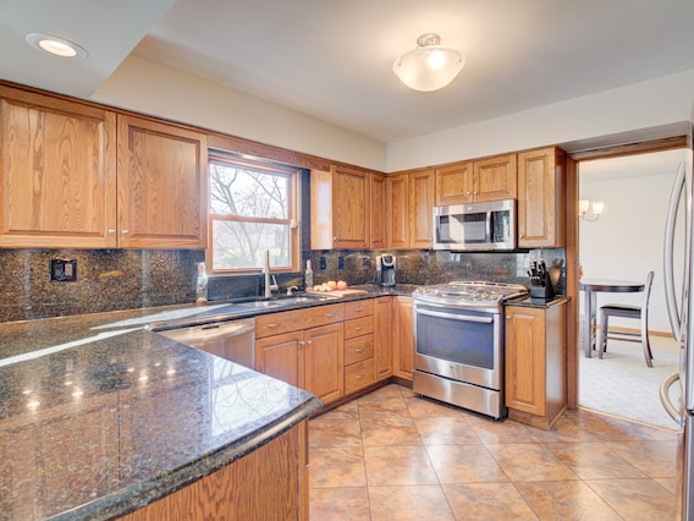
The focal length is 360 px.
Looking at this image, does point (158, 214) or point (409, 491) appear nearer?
point (409, 491)

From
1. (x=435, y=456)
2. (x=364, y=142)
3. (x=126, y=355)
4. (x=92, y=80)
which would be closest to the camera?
(x=126, y=355)

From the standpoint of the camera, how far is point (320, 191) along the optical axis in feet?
11.2

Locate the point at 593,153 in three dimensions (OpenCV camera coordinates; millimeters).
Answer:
(2041, -885, 2868)

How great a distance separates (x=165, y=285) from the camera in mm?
2555

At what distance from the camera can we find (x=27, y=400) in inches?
36.4

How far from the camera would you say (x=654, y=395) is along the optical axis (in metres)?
3.14

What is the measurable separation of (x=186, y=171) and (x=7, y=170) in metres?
0.86

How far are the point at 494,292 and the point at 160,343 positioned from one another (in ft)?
8.03

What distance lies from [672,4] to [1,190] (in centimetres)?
335

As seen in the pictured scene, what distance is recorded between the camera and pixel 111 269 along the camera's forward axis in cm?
233

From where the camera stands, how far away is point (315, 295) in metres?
3.20

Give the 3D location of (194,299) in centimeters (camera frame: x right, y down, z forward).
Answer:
(-112, 29, 271)

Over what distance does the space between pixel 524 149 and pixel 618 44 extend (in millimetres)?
1014

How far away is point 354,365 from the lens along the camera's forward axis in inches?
125

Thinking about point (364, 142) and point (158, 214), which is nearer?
point (158, 214)

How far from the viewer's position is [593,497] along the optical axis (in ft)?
6.08

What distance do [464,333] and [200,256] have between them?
2159 millimetres

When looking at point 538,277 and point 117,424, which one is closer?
point 117,424

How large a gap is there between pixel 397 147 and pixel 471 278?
5.24 feet

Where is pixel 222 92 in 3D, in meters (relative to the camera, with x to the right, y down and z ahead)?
(-0.88, -1.20, 2.59)

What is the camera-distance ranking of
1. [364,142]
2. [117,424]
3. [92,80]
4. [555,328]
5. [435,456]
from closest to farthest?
[117,424] → [92,80] → [435,456] → [555,328] → [364,142]

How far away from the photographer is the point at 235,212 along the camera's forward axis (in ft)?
9.92
